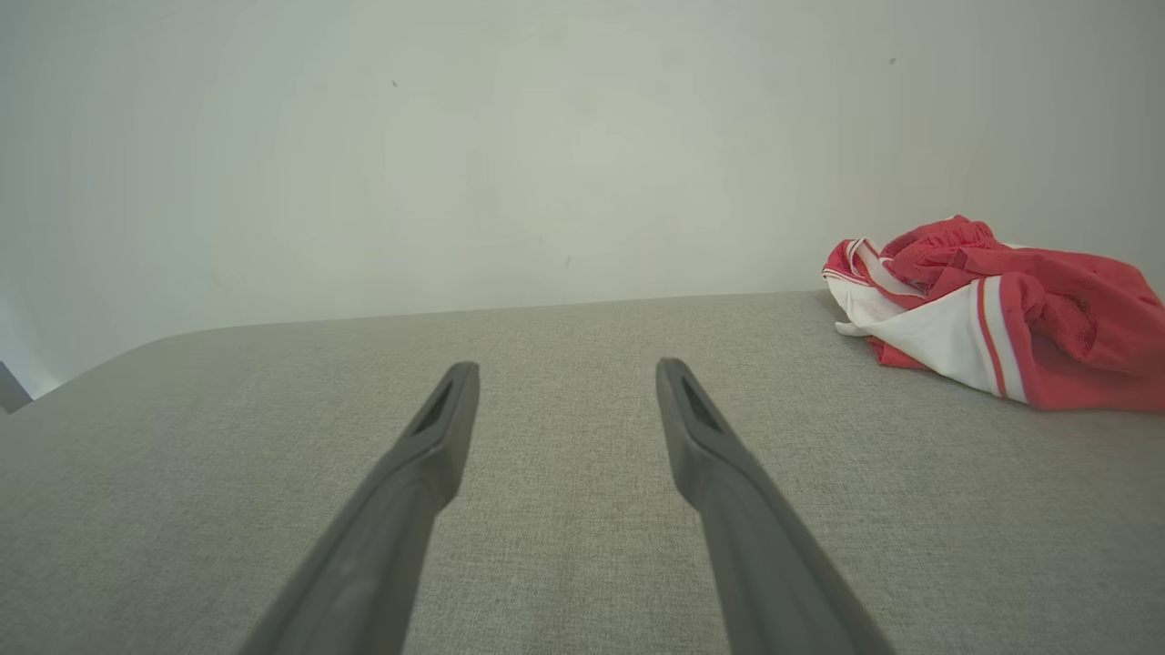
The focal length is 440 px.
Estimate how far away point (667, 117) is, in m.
0.541
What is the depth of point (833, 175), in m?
0.546
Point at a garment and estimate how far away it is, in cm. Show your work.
Pixel: (1033, 321)
Edge pixels: (980, 389), (1019, 248)
Size in pixels = √((1019 − 980)² + (389 − 248)²) = 146 px
Real size ≈ 8.8 cm
Depth = focal length × real size ÷ size in pixels = 440 × 8.8 ÷ 146 = 26.5 cm
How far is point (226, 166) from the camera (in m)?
0.635
